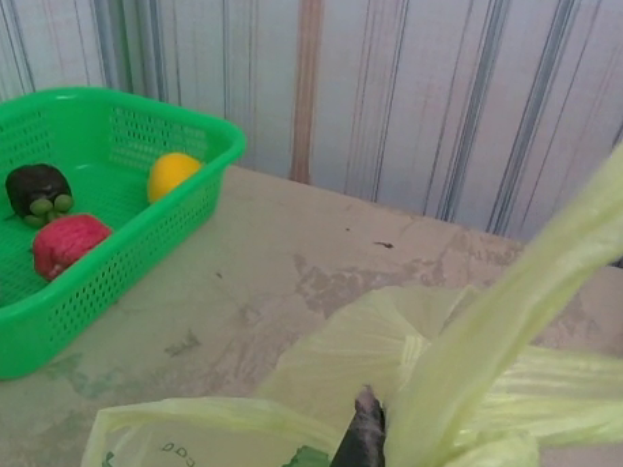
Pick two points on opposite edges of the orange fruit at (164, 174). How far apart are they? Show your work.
Actual size: about 5.7 cm
Opposite edges: (147, 188), (189, 156)
Apparent size = sqrt((189 - 147)^2 + (188 - 156)^2) = 53 px
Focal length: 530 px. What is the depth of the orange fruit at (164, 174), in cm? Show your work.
Distance from the camera = focal length * actual size / apparent size = 530 * 5.7 / 53 = 57.0 cm
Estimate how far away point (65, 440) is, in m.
0.379
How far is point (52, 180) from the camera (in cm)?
54.8
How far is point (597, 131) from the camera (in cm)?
65.2
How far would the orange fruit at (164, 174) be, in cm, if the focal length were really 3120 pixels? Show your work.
Distance from the camera = focal length * actual size / apparent size = 3120 * 5.7 / 53 = 335.5 cm
